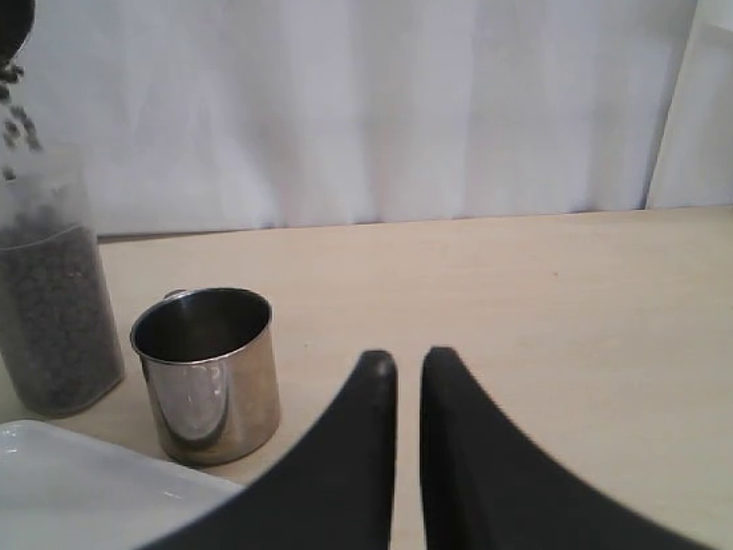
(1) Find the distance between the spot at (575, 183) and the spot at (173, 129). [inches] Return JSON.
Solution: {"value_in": 17.1}
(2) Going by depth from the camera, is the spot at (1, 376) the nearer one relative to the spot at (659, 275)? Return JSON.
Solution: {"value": true}
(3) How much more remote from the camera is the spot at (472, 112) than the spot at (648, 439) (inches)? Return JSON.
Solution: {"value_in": 9.9}
